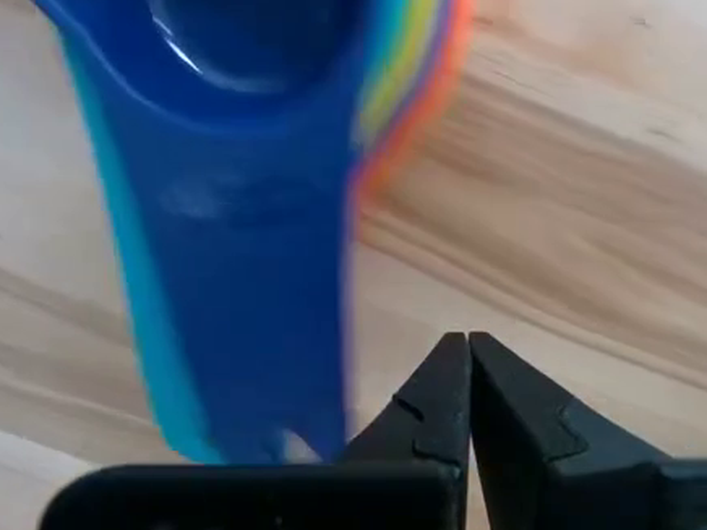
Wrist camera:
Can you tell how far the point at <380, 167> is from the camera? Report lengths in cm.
Looking through the camera, the point at <380, 167> is about 16.2 cm away.
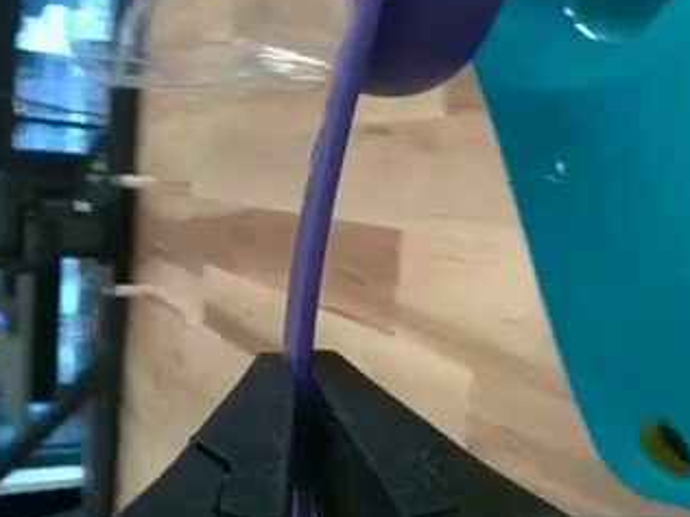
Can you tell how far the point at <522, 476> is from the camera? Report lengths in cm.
Looking through the camera, the point at <522, 476> is about 23.3 cm away.
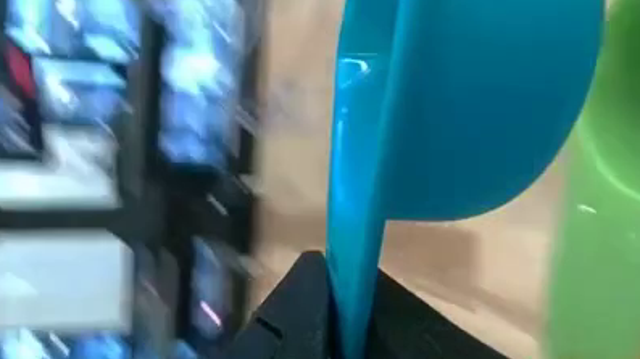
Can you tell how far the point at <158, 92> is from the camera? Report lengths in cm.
Looking through the camera, the point at <158, 92> is about 104.6 cm away.
